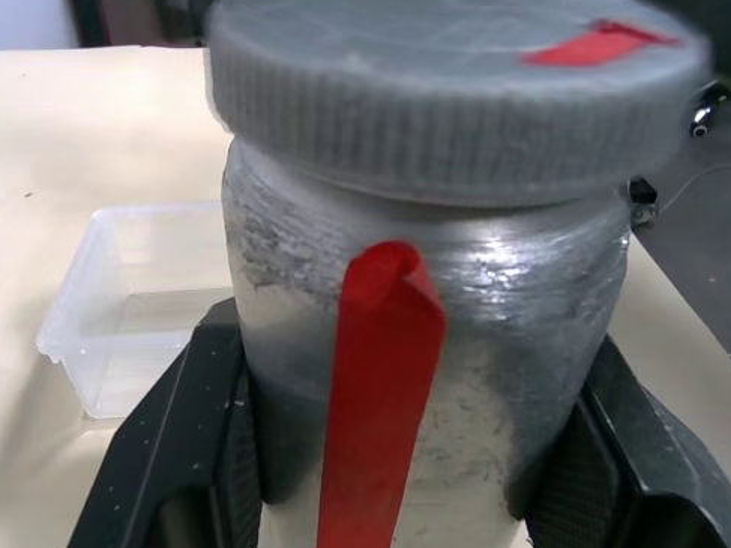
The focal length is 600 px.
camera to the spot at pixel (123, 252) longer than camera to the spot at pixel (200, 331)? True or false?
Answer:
true
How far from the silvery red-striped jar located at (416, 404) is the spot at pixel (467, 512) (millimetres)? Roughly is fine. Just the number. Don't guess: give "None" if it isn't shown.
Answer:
20
